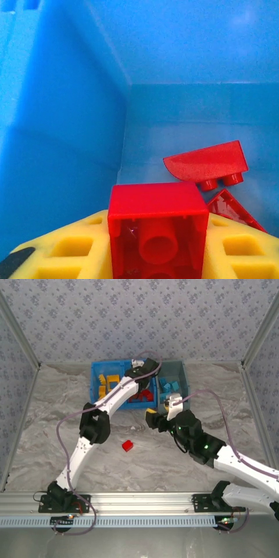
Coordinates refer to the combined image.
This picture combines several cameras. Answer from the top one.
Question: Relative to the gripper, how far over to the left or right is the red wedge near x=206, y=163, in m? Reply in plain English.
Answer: The lateral move that lines the hand up with the red wedge near x=206, y=163 is 0.029m right.

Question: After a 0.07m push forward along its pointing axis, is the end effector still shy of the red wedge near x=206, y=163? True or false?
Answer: False

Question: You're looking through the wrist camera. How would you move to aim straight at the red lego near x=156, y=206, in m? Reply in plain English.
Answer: The lateral and vertical move bringing the gripper in line with the red lego near x=156, y=206 is 0.000m left and 0.023m up.

